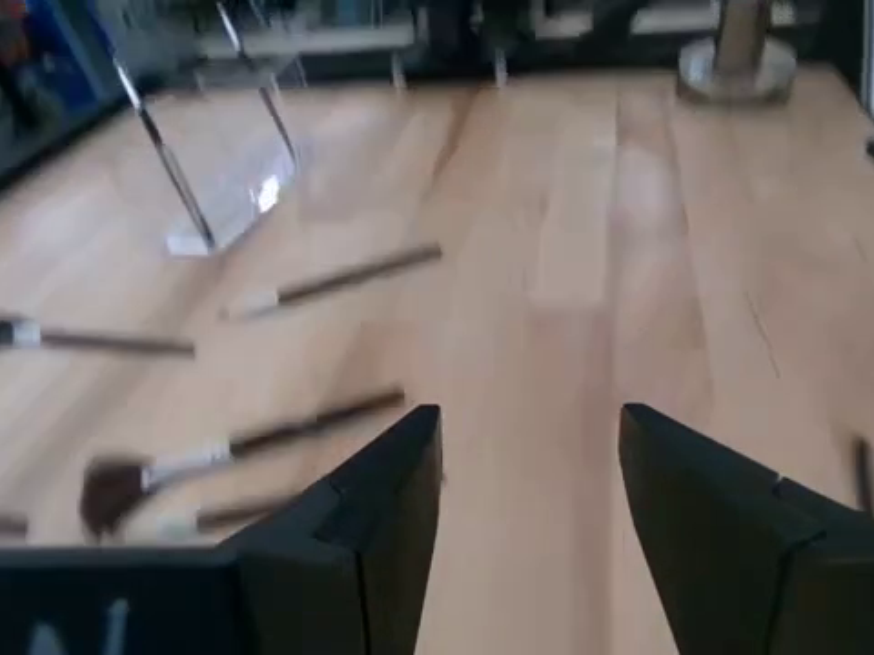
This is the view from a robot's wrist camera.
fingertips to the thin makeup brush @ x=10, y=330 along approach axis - 244 mm
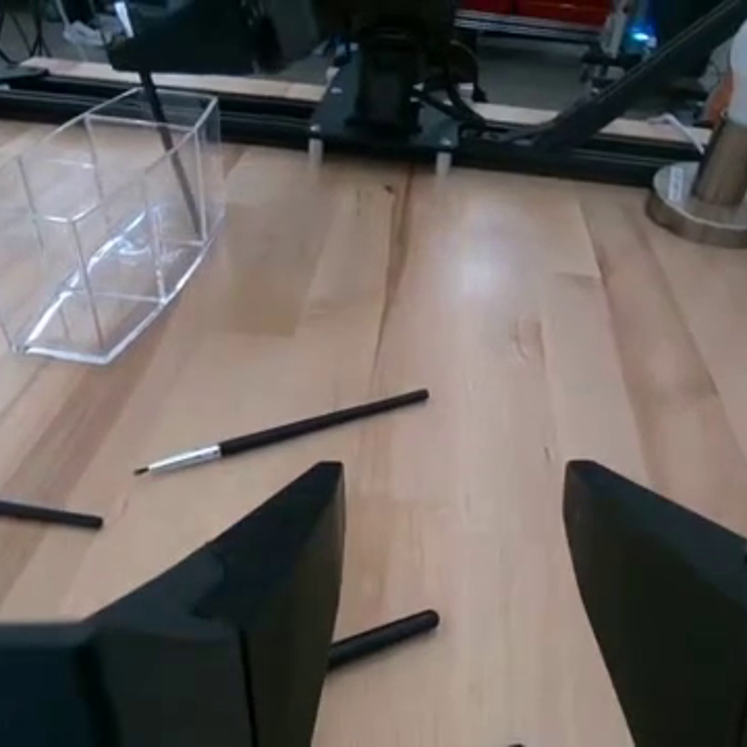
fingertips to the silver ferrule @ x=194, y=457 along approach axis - 162 mm
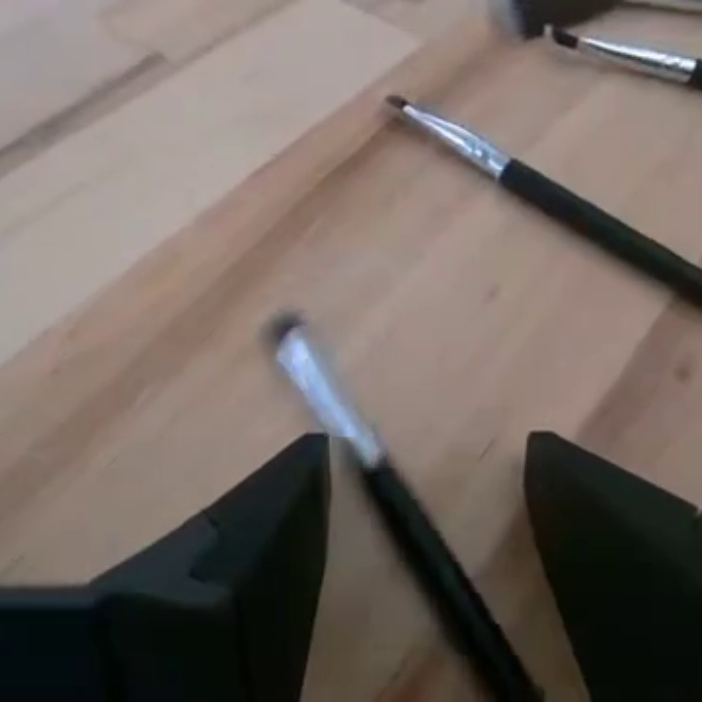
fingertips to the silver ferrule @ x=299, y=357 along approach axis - 18 mm
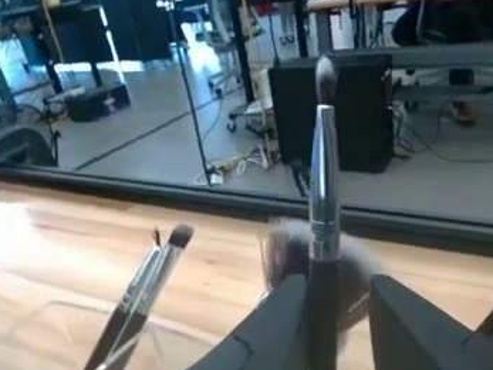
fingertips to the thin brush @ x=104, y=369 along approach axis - 46 mm
